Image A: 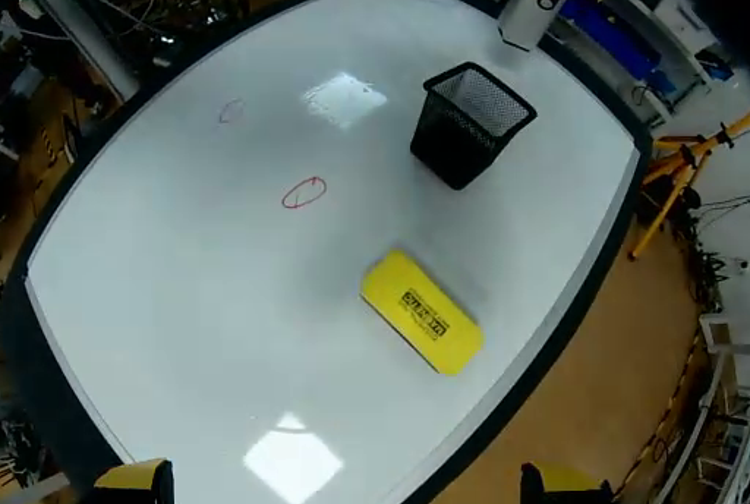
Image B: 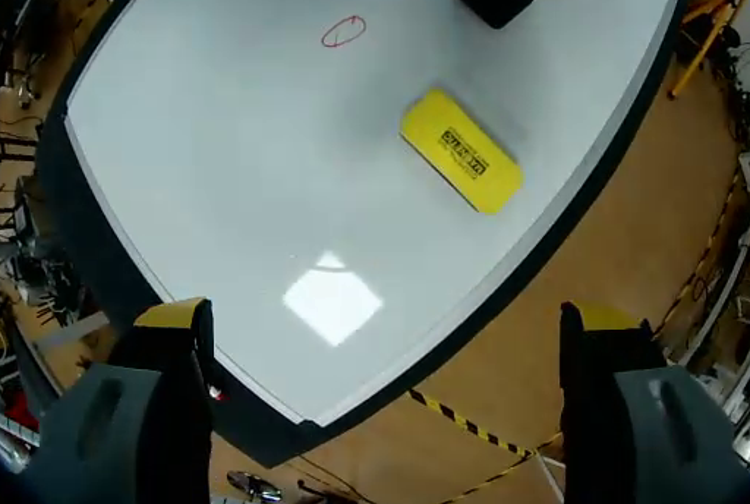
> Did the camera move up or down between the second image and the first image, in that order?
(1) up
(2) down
(1) up
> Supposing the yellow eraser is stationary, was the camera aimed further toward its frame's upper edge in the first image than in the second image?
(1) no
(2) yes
(2) yes
